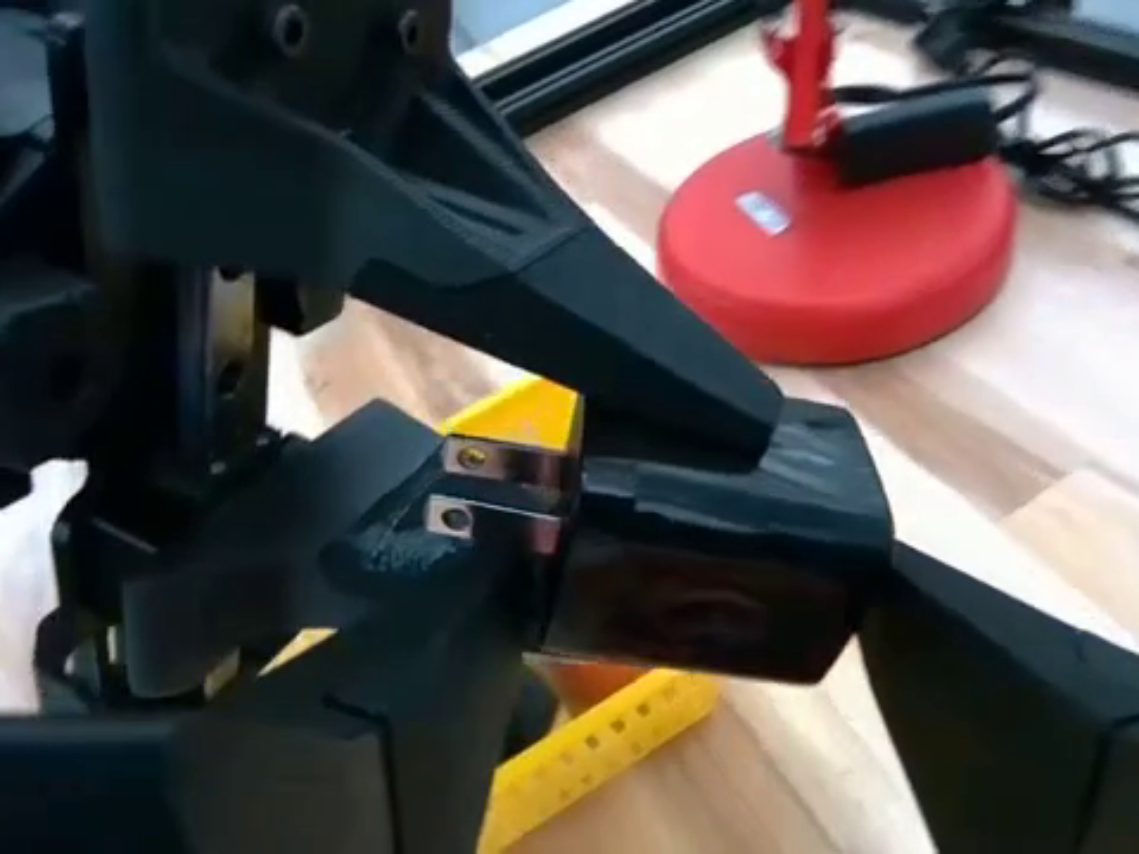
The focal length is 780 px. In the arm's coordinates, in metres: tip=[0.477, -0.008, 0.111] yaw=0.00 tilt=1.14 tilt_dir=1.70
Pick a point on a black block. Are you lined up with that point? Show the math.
Black block: at (701, 570)
Going straight down, the gripper lands at: (690, 562)
Gap right in the picture ~ 0.003 m
Gap up in the picture ~ -0.011 m
Picture right, in the arm's axes = (cos(yaw), sin(yaw)) = (cos(0.00), sin(0.00)) = (1.000, 0.000)
Picture up, in the arm's axes = (-sin(yaw), cos(yaw)) = (0.000, 1.000)
Move = gap right * picture right + gap up * picture up = 0.003 * (1.000, 0.000) + (-0.011) * (0.000, 1.000) = (0.003, -0.011) m
Goal = tip + move = (0.477, -0.008) + (0.003, -0.011) = (0.480, -0.019) m
Distance to move = sqrt(0.003**2 + (-0.011)**2) = 0.011 m
Lined up (within 0.02 m)? 0.011 < 0.02, so yes
